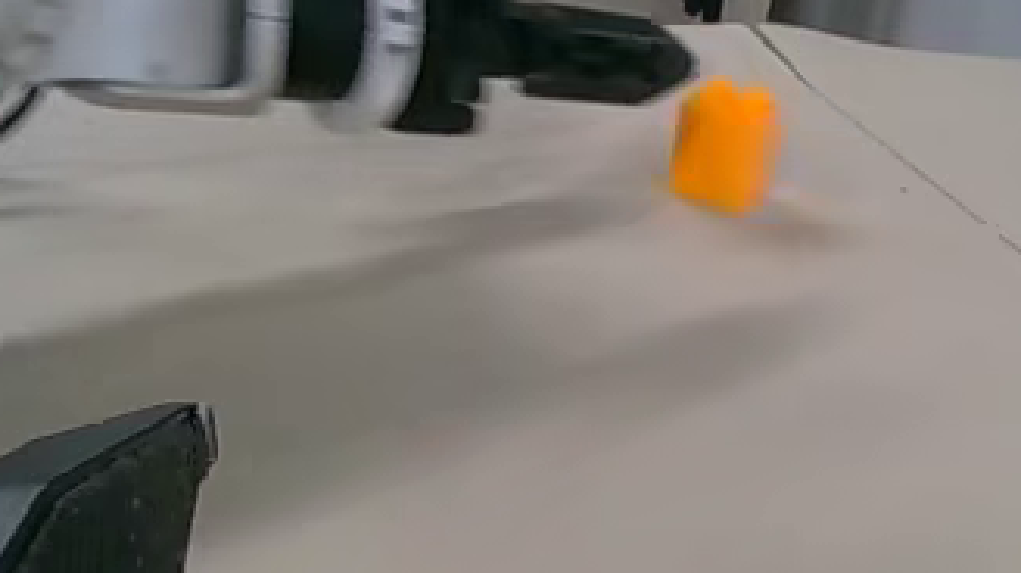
is the orange-yellow cube seen at (729, 126) over 2 cm wide

Yes

Along the viewing direction, how far away is the orange-yellow cube seen at (729, 126)? Tell me briefly.

About 44.4 cm from the camera.

